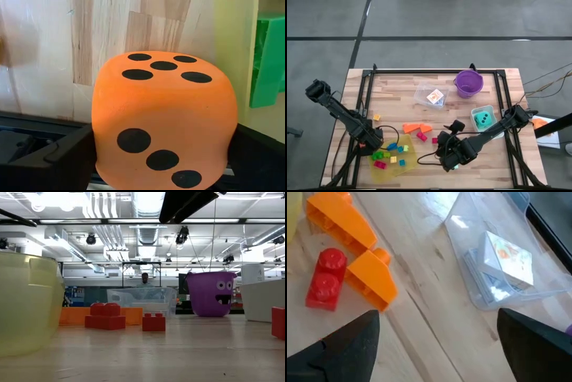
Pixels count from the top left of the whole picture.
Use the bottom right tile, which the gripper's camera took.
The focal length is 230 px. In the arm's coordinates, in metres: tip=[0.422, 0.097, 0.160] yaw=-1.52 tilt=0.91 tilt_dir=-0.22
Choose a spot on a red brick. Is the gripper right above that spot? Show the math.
Red brick: pixel (325, 281)
Spot straight below the gripper: (379, 371)
Gap right in the image: about -0.069 m
Gap up in the image: about 0.078 m
Image right, in the arm's axes = (cos(yaw), sin(yaw)) = (cos(-1.52), sin(-1.52)) = (0.051, -0.999)
Image up, in the arm's axes = (-sin(yaw), cos(yaw)) = (0.999, 0.051)
Move = gap right * image right + gap up * image up = -0.069 * (0.051, -0.999) + 0.078 * (0.999, 0.051) = (0.074, 0.073) m
Target = tip + move = (0.422, 0.097) + (0.074, 0.073) = (0.496, 0.170) m
Distance to move = sqrt(0.074^2 + 0.073^2) = 0.104 m
Lined up (within 0.02 m)? 0.104 >= 0.02, so no
